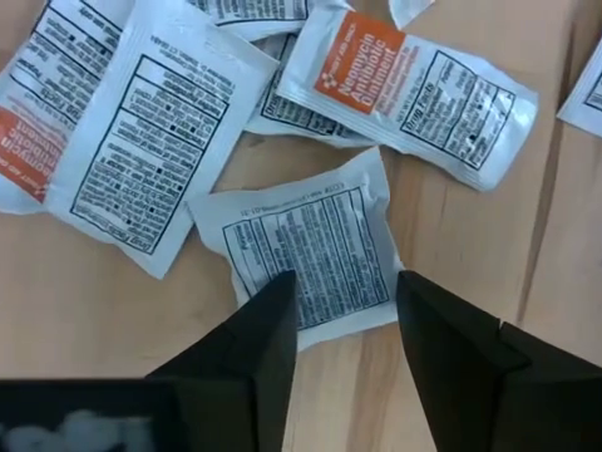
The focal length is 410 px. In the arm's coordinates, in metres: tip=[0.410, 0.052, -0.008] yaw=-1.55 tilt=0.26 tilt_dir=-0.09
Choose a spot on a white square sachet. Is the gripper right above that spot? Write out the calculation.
White square sachet: pixel (307, 258)
Where the gripper would land: (355, 296)
Gap right in the picture ≈ -0.013 m
Gap up in the picture ≈ 0.011 m
Picture right, in the arm's axes = (cos(yaw), sin(yaw)) = (cos(-1.55), sin(-1.55)) = (0.021, -1.000)
Picture up, in the arm's axes = (-sin(yaw), cos(yaw)) = (1.000, 0.021)
Move = gap right × picture right + gap up × picture up = -0.013 × (0.021, -1.000) + 0.011 × (1.000, 0.021) = (0.011, 0.013) m
Target = tip + move = (0.410, 0.052) + (0.011, 0.013) = (0.421, 0.065) m
Distance to move = √(0.011² + 0.013²) = 0.017 m
Lined up (within 0.02 m)? 0.017 < 0.02, so yes
